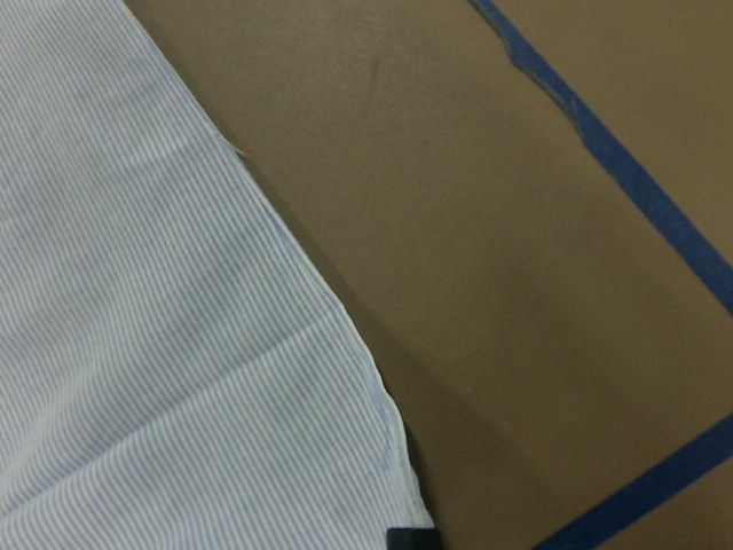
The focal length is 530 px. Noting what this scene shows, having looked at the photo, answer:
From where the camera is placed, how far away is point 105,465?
0.192m

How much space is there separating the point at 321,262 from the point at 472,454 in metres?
0.085

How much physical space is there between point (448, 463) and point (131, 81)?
198 mm

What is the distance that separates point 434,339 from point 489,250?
0.121ft

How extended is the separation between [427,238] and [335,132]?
0.183ft

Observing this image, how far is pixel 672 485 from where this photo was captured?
164 mm

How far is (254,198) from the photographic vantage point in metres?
0.205

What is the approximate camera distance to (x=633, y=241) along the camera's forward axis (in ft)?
0.584

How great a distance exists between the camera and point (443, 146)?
195mm

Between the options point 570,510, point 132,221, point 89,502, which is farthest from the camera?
point 132,221

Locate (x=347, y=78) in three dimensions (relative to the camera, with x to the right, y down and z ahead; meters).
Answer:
(-0.008, -0.076, 0.207)

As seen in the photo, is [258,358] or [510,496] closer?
[510,496]

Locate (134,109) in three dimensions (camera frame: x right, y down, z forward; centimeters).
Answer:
(-9.7, -6.8, 22.1)

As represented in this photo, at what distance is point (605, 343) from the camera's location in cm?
17.5

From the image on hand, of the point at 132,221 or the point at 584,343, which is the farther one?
the point at 132,221

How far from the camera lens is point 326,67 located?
0.209 meters

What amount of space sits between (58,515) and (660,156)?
0.247 m

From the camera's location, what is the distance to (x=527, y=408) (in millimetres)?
176

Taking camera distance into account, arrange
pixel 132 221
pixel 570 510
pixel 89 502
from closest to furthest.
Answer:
pixel 570 510
pixel 89 502
pixel 132 221

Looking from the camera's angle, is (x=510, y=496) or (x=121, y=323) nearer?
(x=510, y=496)

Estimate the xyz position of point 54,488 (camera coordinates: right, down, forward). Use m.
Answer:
(-0.115, 0.079, 0.194)

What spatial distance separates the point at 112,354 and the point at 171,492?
56mm

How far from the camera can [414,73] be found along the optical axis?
20.2cm
